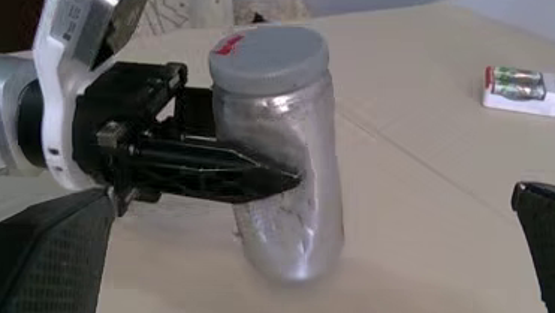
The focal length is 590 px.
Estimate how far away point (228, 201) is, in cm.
27.1
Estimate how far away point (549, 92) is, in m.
0.559
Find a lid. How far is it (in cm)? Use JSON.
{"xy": [267, 60], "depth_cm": 25.2}
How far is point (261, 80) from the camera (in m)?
0.244
